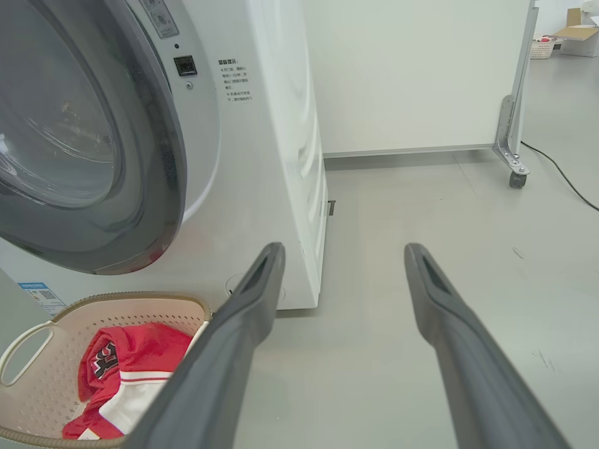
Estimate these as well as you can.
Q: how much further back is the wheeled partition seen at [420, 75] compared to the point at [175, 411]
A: roughly 84.8 cm
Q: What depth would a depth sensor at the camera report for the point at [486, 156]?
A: roughly 108.9 cm
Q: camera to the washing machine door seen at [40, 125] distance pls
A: roughly 47.8 cm
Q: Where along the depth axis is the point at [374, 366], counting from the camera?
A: roughly 51.2 cm
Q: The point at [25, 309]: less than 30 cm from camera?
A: no
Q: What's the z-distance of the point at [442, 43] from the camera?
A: roughly 84.9 cm
